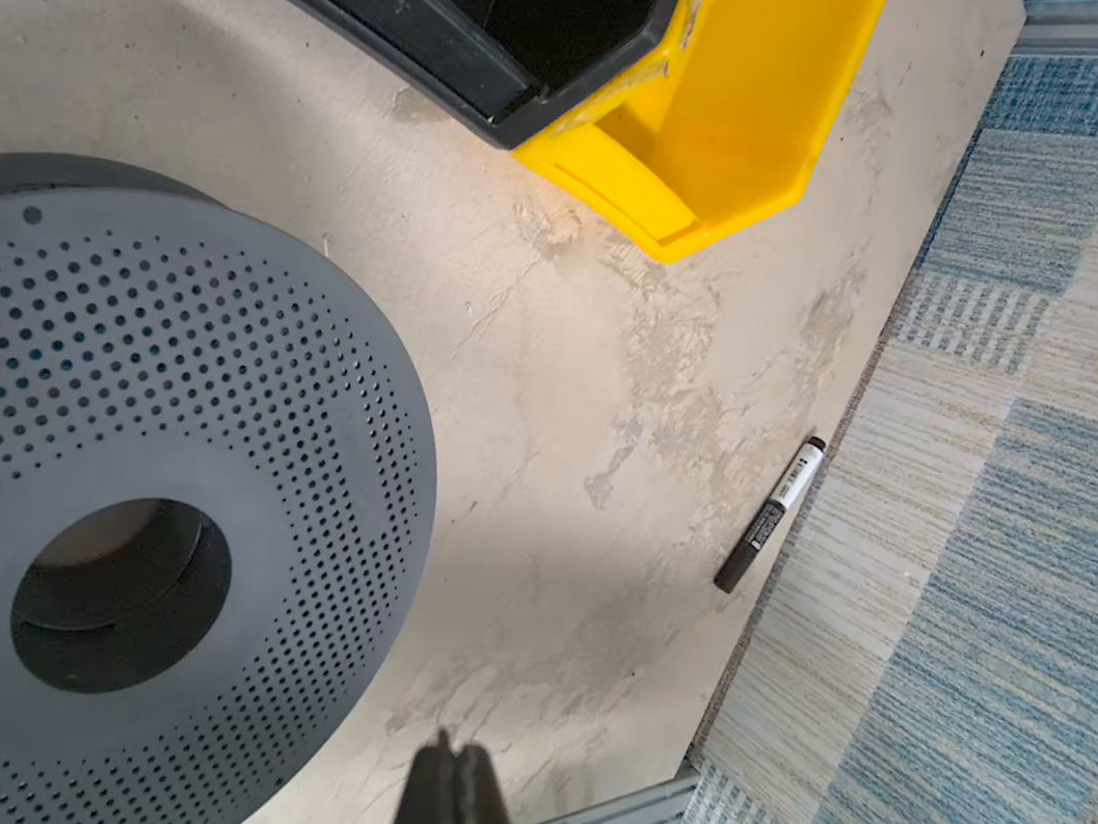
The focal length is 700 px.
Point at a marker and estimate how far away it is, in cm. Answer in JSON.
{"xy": [810, 455], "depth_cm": 59.2}
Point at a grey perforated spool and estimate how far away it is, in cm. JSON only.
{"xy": [55, 351], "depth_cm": 15.5}
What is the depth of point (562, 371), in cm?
36.8
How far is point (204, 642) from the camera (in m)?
0.205
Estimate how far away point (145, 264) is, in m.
0.161
